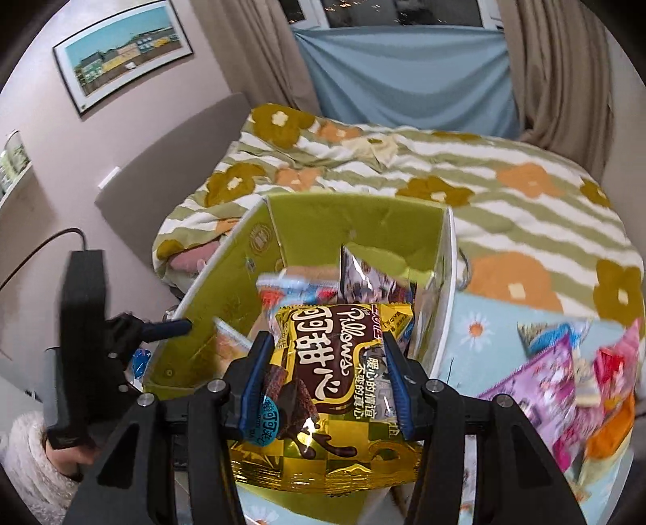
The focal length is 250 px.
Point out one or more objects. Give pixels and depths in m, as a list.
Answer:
- light blue flowered mat (496, 327): 0.260 m

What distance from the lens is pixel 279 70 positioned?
3.324 ft

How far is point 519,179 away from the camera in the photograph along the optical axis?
629 mm

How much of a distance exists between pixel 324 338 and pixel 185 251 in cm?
83.5

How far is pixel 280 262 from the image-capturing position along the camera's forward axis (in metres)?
0.393

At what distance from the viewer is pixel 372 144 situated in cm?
90.7

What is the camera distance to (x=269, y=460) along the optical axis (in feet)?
0.229

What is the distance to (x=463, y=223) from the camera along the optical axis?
57.9 cm

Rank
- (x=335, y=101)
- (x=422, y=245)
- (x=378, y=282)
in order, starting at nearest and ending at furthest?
(x=378, y=282) < (x=422, y=245) < (x=335, y=101)

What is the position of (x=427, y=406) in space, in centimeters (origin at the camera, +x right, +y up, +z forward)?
(3.4, -4.3, 6.7)

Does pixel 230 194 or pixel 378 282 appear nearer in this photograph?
pixel 378 282

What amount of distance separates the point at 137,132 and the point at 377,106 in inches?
52.79

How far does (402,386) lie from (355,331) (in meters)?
0.040

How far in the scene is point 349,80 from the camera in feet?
3.703

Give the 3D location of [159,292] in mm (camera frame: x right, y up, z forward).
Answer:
(-877, -90, 1119)

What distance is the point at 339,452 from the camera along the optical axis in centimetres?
7.2

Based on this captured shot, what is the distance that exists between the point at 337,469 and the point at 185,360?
25.2cm

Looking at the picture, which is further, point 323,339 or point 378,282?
point 378,282
